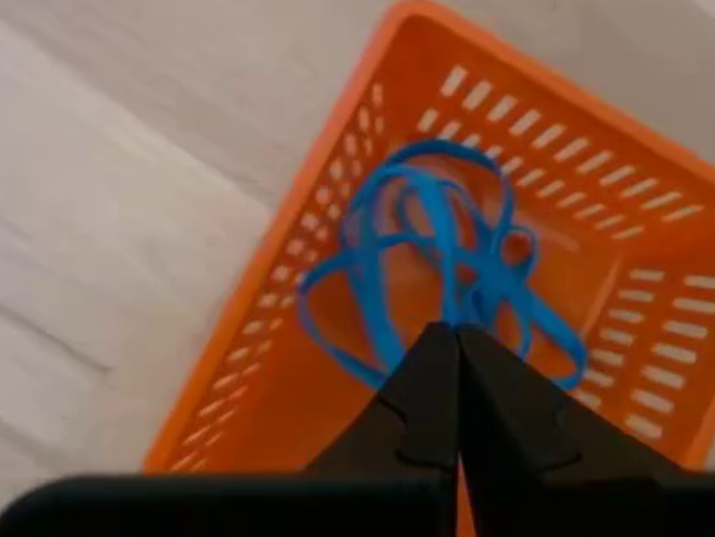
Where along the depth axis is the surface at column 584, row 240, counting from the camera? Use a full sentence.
The camera is separated from the surface at column 584, row 240 by 188 millimeters.

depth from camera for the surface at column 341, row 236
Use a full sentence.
The surface at column 341, row 236 has a depth from the camera of 178 millimeters.

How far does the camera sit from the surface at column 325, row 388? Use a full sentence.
The distance from the camera to the surface at column 325, row 388 comes out to 183 millimeters.

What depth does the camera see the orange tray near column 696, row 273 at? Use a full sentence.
The distance from the camera to the orange tray near column 696, row 273 is 155 millimeters.

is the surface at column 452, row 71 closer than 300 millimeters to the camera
Yes

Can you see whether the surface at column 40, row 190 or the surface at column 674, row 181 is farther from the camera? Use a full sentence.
Of the surface at column 40, row 190 and the surface at column 674, row 181, the more distant from the viewpoint is the surface at column 40, row 190.

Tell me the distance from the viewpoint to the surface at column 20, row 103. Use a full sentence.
Along the camera's viewing axis, the surface at column 20, row 103 is 177 millimeters out.

